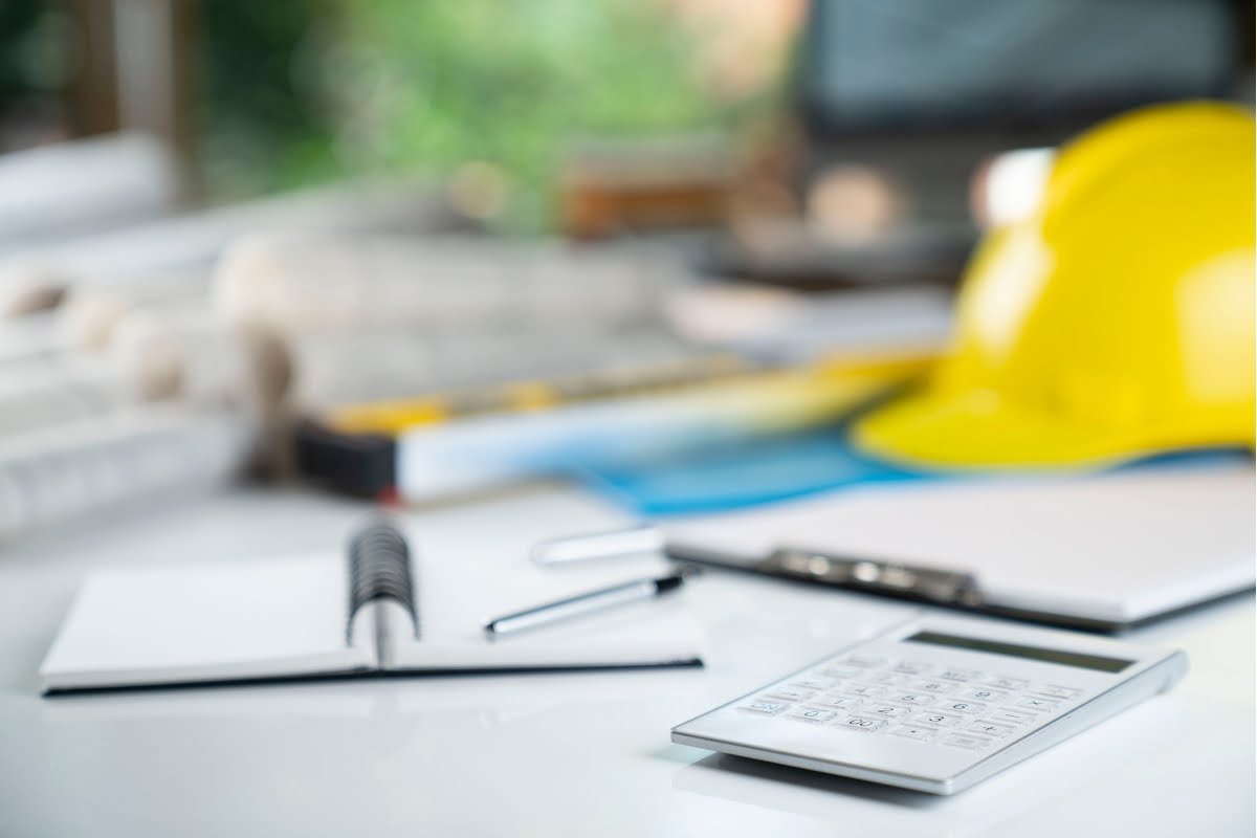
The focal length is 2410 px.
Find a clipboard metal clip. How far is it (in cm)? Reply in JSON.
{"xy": [874, 575], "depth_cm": 111.1}
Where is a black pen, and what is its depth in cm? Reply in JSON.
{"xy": [585, 603], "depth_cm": 102.8}
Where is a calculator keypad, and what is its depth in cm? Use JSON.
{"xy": [913, 700], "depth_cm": 91.8}
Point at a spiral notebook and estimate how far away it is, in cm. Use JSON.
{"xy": [347, 619], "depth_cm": 101.8}
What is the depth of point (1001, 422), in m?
1.39
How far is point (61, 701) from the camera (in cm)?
97.7
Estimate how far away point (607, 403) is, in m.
1.42
